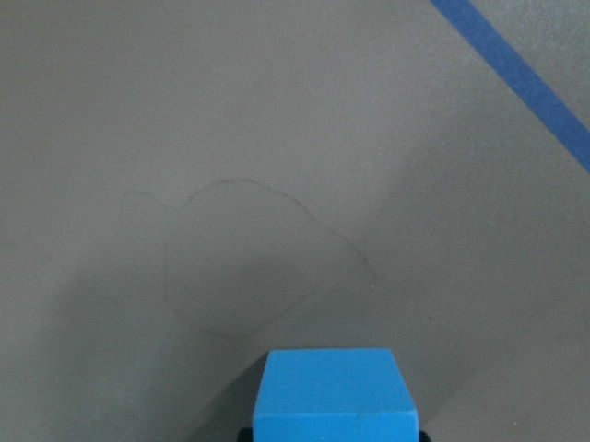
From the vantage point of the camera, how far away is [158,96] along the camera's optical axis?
0.17 metres

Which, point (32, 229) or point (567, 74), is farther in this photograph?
point (32, 229)

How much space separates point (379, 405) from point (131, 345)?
0.11m

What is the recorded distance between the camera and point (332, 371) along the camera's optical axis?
151 millimetres

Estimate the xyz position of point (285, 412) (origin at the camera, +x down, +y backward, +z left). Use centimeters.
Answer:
(5.7, -12.4, 0.3)

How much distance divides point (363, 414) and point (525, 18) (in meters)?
0.15

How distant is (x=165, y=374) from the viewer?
0.18 metres

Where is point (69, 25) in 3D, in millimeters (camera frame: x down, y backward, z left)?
(-80, -173, 92)

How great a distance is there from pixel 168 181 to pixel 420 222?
10.4cm

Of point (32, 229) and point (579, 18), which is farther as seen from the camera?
point (32, 229)

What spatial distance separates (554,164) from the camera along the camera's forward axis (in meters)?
0.16

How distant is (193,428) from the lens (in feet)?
0.61

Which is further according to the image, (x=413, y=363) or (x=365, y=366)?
(x=413, y=363)

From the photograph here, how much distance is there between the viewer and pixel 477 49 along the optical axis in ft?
0.53

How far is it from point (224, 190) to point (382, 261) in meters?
0.07

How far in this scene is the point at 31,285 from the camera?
0.19 m

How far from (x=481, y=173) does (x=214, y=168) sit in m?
0.11

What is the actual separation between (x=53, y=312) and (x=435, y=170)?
17.3cm

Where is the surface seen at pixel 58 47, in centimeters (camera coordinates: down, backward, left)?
(-7.1, -17.4, 9.7)

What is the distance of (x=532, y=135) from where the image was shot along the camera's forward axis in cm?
16.4

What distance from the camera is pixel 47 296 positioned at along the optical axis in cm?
18.5
